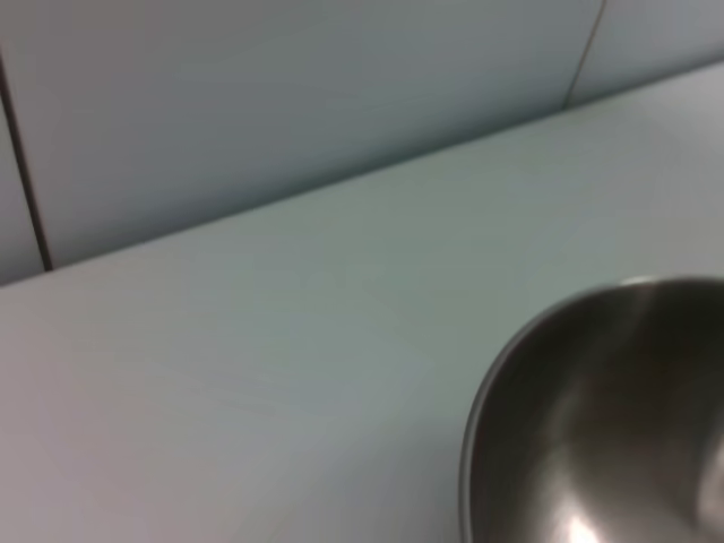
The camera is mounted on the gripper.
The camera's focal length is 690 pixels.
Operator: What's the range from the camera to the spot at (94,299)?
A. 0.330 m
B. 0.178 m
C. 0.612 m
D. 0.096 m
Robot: A. 0.330 m
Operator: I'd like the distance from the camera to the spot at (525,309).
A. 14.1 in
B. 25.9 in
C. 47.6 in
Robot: A. 14.1 in
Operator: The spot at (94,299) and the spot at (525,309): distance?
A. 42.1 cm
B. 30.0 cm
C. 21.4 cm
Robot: C. 21.4 cm
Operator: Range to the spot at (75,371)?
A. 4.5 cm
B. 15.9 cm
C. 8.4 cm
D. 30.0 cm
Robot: D. 30.0 cm
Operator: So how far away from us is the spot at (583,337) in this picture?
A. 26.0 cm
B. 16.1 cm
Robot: A. 26.0 cm
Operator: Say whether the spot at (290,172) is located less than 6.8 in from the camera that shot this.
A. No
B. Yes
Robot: A. No
